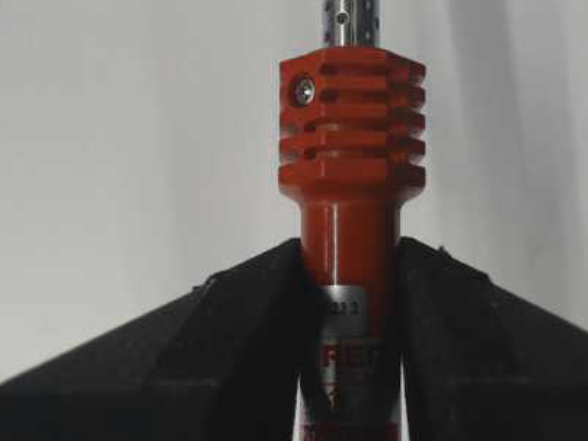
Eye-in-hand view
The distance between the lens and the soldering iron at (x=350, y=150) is 0.150 m.
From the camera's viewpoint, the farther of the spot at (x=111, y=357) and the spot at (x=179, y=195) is the spot at (x=179, y=195).
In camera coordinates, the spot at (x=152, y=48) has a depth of 0.209 m.
